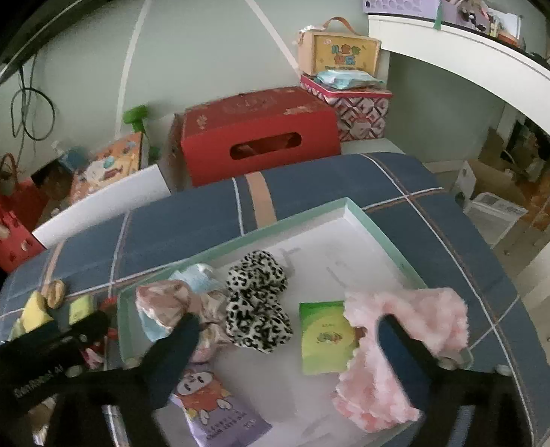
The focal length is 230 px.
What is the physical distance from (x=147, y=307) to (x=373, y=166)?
0.380 m

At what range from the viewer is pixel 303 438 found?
0.130m

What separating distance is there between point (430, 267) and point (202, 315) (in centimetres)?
24.8

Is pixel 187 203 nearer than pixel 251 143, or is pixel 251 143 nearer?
pixel 187 203

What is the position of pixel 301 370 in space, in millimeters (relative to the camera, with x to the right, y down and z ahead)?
(23, 129, 173)

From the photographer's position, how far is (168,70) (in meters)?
0.491

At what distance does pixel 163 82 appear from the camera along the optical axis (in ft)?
1.674

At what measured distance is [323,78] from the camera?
0.482 metres

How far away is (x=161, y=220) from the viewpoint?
32.8 cm

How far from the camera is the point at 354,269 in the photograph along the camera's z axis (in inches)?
9.32

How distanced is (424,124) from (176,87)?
0.989 metres

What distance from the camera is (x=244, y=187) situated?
357 millimetres

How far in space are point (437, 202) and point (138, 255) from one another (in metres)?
0.450

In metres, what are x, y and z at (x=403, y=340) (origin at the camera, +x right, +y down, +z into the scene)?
(0.050, 0.045, 0.072)

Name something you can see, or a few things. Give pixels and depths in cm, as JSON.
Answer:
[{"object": "fluffy pink cloth", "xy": [428, 317], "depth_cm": 14.2}, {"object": "pink floral scrunchie", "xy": [166, 298], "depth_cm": 16.8}, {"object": "green tissue pack", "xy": [326, 336], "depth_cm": 17.0}, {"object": "leopard-print scrunchie", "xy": [258, 302], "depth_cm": 19.0}, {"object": "purple snack bag", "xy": [215, 413], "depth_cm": 13.2}]

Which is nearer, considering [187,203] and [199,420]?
[199,420]

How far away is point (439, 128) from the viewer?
85.5cm

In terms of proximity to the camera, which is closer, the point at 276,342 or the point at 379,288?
the point at 276,342
